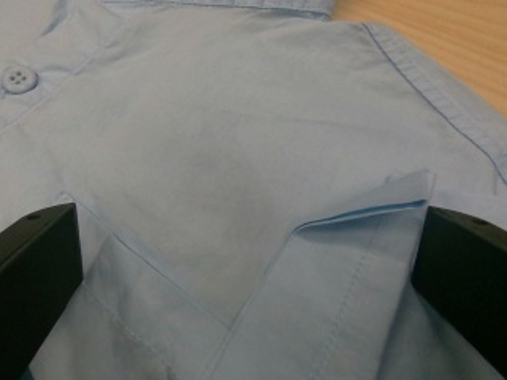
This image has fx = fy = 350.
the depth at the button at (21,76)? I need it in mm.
about 116 millimeters
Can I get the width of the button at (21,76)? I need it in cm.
about 1.2 centimeters
